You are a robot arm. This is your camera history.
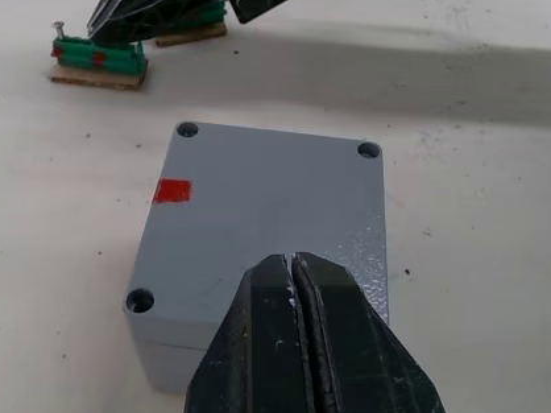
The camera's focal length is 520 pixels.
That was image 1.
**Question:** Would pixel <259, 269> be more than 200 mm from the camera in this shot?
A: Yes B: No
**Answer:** B

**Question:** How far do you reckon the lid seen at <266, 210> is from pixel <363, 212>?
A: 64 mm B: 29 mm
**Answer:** B

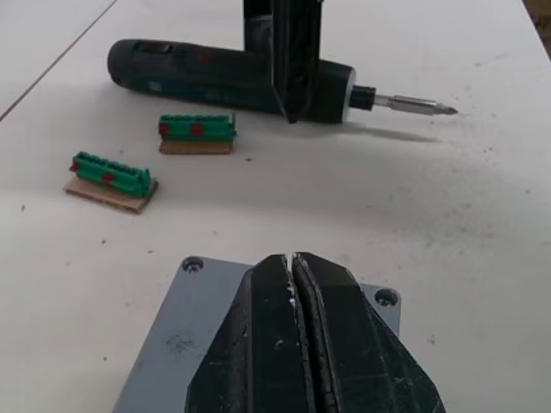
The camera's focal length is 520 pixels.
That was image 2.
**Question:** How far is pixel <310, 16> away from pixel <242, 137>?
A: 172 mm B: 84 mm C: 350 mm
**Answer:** B

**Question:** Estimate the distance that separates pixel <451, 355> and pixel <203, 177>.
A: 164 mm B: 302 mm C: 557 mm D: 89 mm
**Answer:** A

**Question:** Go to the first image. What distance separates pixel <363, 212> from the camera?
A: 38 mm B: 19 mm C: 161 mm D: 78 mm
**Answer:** C

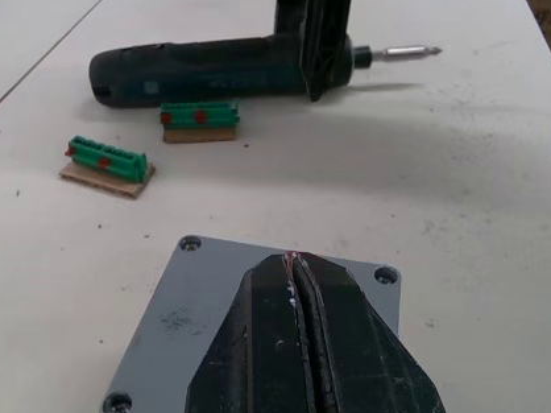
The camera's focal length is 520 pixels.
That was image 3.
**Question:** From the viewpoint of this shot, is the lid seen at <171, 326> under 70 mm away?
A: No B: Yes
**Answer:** A

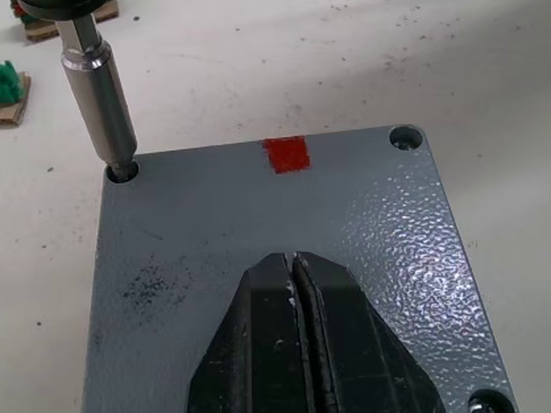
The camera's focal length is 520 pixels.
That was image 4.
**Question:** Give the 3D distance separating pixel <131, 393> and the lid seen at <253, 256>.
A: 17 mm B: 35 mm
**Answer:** B

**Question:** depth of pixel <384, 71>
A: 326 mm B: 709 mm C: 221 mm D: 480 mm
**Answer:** C

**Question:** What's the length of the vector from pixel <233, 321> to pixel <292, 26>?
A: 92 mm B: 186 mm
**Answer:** B

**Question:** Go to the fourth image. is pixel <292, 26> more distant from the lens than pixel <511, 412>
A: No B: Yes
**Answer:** B

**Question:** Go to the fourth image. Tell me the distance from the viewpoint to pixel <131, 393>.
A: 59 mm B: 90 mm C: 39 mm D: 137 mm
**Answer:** B

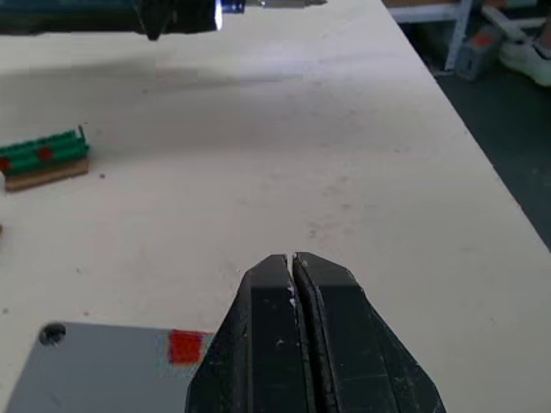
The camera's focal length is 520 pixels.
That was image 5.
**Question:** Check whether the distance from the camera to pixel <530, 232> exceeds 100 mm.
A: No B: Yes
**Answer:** B

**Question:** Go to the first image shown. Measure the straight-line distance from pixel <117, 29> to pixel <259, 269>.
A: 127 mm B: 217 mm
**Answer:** B

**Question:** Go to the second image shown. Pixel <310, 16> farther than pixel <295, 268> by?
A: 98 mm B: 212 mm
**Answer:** B

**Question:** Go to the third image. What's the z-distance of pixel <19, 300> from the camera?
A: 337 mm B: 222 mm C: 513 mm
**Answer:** B

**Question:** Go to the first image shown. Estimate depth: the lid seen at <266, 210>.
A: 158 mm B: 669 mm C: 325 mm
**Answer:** A

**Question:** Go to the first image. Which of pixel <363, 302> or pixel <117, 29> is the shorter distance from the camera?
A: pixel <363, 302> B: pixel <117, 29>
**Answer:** A

